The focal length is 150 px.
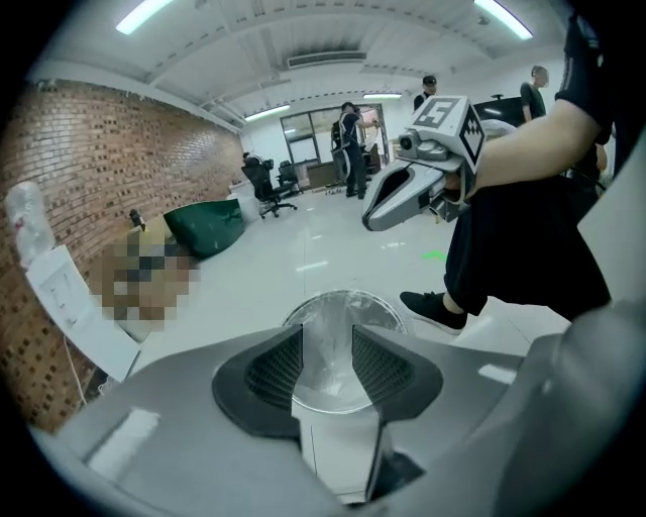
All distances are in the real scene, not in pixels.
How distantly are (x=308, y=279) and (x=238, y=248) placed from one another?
118.8 cm

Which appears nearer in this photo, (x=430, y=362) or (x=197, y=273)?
(x=430, y=362)

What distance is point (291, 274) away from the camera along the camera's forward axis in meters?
0.982

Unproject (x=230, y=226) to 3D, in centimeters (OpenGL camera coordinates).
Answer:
(-127.6, 35.5, -184.5)

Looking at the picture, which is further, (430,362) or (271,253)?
(271,253)

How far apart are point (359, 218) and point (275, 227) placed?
3.727 ft

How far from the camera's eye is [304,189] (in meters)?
4.896

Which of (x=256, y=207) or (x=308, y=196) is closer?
(x=256, y=207)

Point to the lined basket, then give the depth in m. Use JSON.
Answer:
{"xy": [374, 309], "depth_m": 0.300}

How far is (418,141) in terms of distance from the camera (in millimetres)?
152

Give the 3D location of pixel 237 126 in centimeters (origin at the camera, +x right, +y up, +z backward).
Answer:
(-259.8, 374.5, -336.1)

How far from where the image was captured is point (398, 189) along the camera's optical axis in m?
0.170

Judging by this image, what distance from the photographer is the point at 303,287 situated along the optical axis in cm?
84.5

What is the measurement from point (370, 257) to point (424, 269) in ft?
1.074

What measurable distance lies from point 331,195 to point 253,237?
6.604ft

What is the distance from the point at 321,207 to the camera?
7.949 feet

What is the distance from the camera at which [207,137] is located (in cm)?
223.6

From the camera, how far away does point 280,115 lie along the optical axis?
3755 mm
